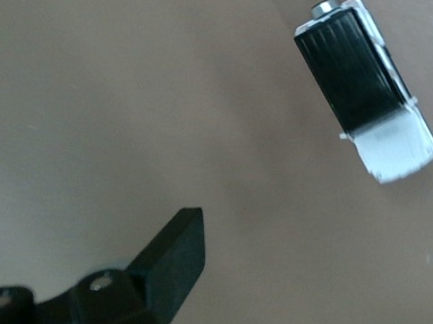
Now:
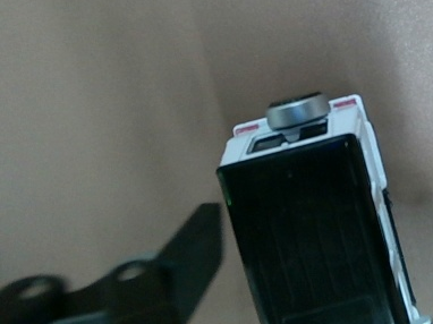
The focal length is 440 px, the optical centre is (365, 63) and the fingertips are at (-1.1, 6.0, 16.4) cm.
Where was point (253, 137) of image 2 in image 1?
[307, 28]
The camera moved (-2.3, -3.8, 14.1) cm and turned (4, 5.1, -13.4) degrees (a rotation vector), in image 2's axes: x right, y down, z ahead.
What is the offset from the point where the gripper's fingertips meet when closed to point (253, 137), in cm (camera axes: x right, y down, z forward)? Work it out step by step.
Match in image 1: (307, 28)
Lens distortion: small
Corrected for the turn = (307, 28) rotated by (-4, -5.1, 13.4) degrees = (274, 41)
Parallax in y = 41 - 137 = -96 px
Pixels from centre = 41 - 63 = -22 px
Depth = (focal length * move down - pixels from centre * move ahead) / parallax = (440 * (-3.8) - (-22) * 14.1) / (-96) = (-1672 - (-310.2)) / (-96) = -1361.8 / (-96) = 14.2 cm
Right of the camera = (x - centre x) * depth / focal length = (253 - 365) * 14.2 / 440 = -3.6 cm
Down from the camera = (y - centre y) * depth / focal length = (137 - 63) * 14.2 / 440 = 2.4 cm
Offset = (right, down, depth) - fingertips = (-3.6, 2.4, 14.2) - (-1.1, 6.0, 16.4) = (-2.5, -3.6, -2.2) cm
Between the fingers? no
